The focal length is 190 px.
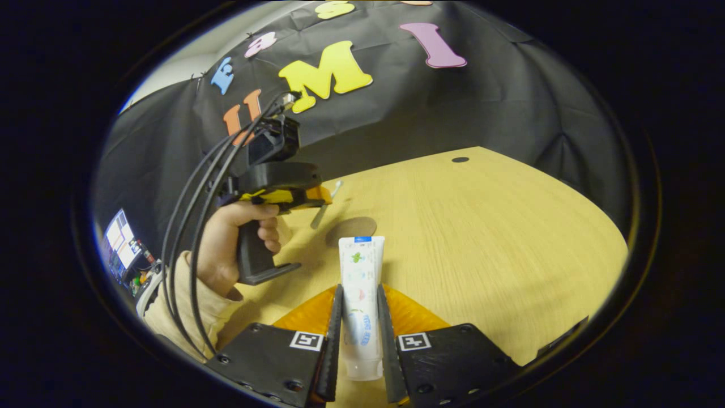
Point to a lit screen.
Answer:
(118, 241)

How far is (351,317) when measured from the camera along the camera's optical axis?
0.114 metres

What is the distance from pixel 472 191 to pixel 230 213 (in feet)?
1.189

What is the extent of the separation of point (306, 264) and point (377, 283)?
159 millimetres

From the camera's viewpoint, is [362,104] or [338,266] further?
[362,104]

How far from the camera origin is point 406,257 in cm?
20.8

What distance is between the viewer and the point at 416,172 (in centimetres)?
47.9

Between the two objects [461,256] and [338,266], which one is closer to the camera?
[461,256]

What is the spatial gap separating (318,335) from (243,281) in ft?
0.404

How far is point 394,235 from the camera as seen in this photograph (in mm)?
258

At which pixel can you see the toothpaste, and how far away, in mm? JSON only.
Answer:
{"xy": [359, 283], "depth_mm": 129}

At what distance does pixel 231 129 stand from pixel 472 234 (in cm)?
116.0

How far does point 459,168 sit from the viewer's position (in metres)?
0.411

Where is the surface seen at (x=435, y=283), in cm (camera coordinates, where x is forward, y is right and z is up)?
(15.8, 7.1, -8.2)

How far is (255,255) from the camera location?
0.501 feet

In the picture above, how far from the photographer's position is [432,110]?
49.8 centimetres

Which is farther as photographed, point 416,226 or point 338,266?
point 416,226

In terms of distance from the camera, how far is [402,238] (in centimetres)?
24.4

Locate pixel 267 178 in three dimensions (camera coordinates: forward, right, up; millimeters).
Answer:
(126, -77, 28)
